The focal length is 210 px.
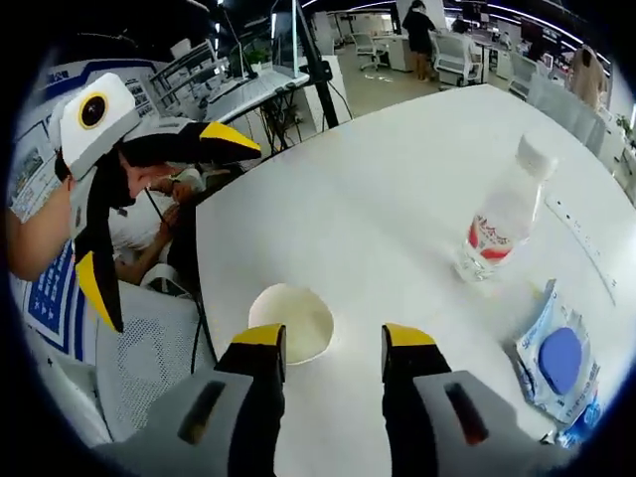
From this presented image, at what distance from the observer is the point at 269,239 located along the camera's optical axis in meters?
0.306

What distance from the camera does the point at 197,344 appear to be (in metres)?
0.221

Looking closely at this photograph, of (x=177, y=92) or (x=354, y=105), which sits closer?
(x=354, y=105)

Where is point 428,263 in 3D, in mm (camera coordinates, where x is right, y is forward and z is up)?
(119, 229, -38)

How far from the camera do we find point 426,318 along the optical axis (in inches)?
7.65

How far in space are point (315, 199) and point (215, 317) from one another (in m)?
0.239

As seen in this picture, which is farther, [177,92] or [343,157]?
[177,92]

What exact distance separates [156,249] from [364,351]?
0.778 meters

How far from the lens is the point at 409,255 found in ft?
0.792

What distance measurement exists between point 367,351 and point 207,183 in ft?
6.746

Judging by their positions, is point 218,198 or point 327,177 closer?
point 327,177

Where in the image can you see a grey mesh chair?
[149,368]

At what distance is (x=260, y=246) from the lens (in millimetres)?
303

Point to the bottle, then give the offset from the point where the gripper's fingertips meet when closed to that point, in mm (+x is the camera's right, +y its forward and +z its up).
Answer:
[502,223], offset (120, -9, 62)

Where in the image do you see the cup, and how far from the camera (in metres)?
(291,320), 0.154 metres

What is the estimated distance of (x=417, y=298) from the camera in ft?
0.687

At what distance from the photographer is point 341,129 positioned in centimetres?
44.7

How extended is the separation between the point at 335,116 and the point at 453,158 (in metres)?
0.398

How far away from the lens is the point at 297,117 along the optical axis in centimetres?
205.2

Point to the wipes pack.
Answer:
(556, 363)

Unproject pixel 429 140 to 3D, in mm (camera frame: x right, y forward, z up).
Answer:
(205, 362, 185)
